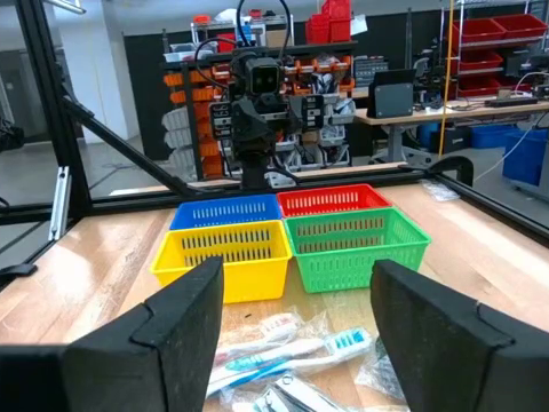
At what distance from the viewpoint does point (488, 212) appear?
0.566 metres

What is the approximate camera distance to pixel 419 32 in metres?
3.509

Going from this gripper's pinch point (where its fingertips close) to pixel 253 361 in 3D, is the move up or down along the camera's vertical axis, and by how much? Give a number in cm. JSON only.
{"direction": "down", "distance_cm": 11.3}

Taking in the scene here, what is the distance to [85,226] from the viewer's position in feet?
2.024

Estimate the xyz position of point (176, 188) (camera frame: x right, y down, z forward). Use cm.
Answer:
(-19.6, -3.5, 72.9)

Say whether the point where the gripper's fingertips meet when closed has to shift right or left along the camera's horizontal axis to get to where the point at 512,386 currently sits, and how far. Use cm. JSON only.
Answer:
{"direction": "right", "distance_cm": 2.9}

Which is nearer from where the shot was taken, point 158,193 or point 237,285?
point 237,285

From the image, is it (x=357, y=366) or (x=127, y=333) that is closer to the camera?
(x=127, y=333)

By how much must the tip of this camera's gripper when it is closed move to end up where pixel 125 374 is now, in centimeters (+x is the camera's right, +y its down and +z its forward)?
(-2.5, 0.2, -6.4)

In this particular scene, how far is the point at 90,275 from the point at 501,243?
51.7 centimetres

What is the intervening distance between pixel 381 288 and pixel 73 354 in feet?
0.257

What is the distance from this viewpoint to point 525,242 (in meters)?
0.464

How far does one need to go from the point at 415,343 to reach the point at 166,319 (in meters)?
0.053

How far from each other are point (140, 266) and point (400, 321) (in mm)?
438

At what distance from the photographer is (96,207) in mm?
706

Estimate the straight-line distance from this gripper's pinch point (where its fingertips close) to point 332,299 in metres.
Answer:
0.301

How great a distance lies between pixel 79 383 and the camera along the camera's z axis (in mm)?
36

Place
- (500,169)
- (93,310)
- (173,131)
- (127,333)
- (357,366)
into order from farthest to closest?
(500,169), (173,131), (93,310), (357,366), (127,333)

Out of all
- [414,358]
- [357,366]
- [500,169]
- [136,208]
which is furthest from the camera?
[500,169]

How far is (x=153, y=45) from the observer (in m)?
3.219

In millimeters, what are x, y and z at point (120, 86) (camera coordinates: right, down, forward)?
(-1639, -1270, 3835)

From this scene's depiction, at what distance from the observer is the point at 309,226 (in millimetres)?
501

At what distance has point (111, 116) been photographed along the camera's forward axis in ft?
12.907

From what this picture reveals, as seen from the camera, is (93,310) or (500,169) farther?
(500,169)

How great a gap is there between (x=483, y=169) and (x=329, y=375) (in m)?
3.266

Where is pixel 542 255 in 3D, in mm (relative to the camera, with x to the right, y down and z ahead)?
(309, 58, 434)

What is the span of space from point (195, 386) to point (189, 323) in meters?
0.016
